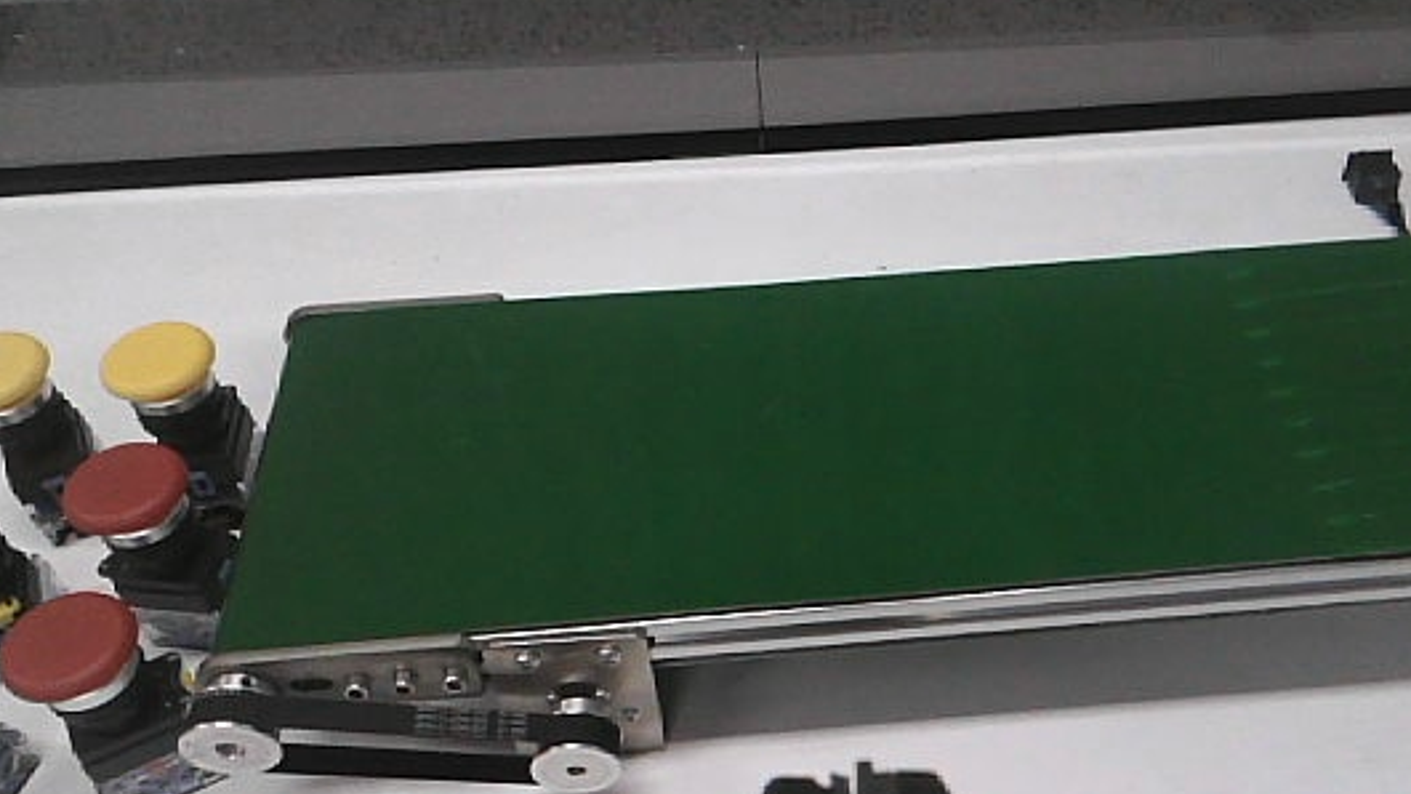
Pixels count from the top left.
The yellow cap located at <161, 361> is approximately 3.7 centimetres in width.
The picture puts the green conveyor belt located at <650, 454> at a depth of 43.4 centimetres.
